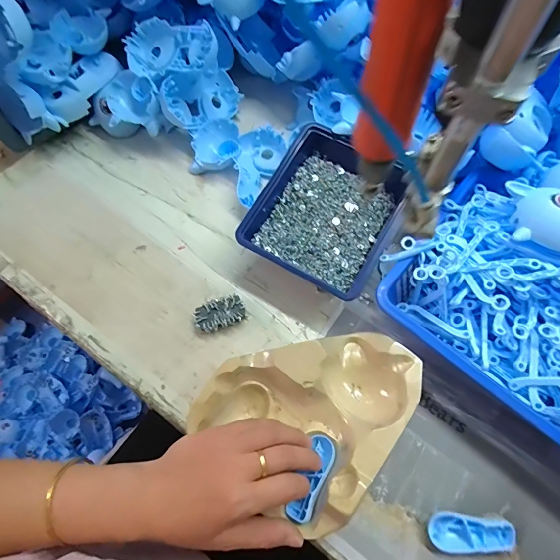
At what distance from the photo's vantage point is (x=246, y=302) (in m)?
0.406

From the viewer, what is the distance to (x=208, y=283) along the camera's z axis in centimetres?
42.2

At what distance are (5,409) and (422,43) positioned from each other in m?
1.216

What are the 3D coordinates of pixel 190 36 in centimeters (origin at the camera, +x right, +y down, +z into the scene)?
(-10.9, -29.7, 44.2)

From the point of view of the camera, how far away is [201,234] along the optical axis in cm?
45.0

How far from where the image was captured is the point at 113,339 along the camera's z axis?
39.9 centimetres

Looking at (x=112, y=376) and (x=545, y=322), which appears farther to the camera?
(x=112, y=376)

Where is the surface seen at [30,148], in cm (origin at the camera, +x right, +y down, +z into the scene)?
(-34.0, -18.0, 49.4)

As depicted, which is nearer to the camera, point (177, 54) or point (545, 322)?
point (545, 322)

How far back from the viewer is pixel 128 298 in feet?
1.373

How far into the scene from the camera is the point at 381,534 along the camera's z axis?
316mm

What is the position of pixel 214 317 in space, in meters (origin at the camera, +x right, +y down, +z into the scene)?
(-0.069, 0.040, 0.385)

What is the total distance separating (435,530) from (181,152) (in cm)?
51.2

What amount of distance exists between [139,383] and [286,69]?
1.326 ft

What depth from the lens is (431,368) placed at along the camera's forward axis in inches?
14.63

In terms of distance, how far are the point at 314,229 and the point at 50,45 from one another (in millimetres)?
416

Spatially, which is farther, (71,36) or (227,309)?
(71,36)

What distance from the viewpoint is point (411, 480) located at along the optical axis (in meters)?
0.333

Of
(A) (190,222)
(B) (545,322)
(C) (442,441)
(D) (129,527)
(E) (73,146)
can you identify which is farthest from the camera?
(E) (73,146)

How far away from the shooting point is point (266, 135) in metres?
0.470

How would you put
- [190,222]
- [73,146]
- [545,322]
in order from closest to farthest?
[545,322] → [190,222] → [73,146]

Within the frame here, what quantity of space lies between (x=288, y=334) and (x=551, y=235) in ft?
0.830

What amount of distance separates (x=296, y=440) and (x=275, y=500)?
1.85 inches
